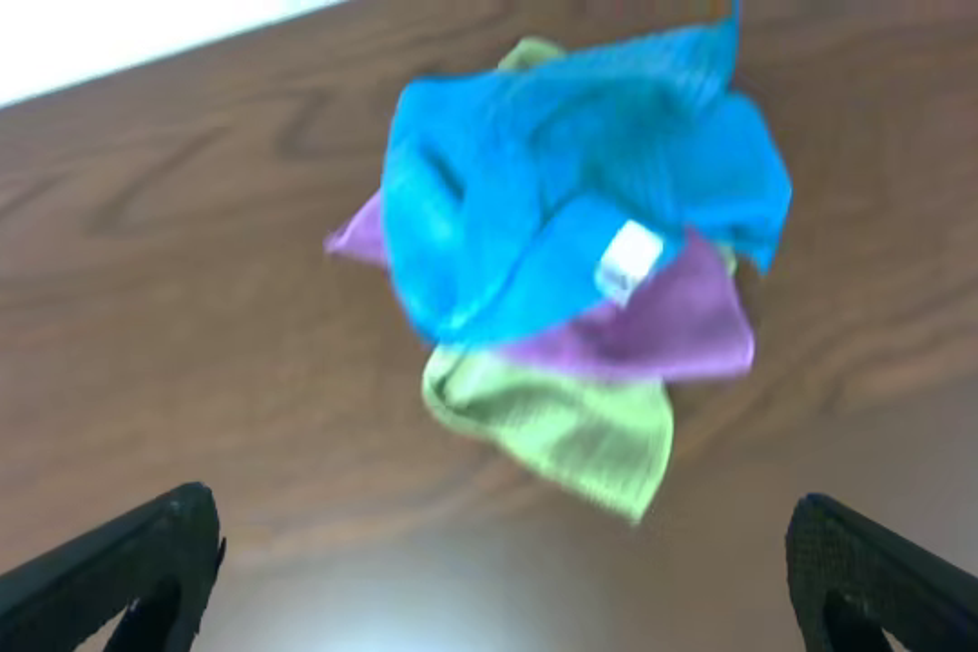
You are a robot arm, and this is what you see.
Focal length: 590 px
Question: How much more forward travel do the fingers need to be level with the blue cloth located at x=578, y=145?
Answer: 0.246 m

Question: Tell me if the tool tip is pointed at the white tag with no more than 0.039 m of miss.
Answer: no

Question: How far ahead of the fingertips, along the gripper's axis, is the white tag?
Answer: 0.210 m

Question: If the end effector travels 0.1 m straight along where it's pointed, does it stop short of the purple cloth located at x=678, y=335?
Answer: yes

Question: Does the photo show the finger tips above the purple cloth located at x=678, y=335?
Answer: no

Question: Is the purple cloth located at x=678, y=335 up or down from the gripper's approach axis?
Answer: down

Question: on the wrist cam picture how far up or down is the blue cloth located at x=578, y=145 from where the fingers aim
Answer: up: 0.028 m

